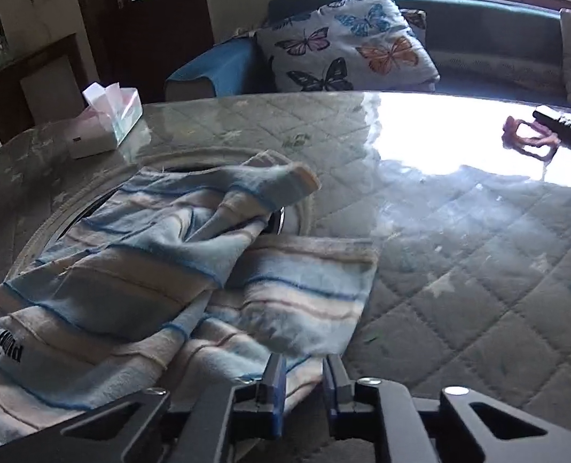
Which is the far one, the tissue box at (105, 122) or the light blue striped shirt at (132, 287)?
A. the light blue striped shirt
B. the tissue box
B
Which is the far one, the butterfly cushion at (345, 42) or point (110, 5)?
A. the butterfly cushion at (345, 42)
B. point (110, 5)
B
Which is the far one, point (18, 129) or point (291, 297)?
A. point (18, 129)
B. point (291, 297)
A
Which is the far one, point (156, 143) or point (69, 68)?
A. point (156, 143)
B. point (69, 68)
B
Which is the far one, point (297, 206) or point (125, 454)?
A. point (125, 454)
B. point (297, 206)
B
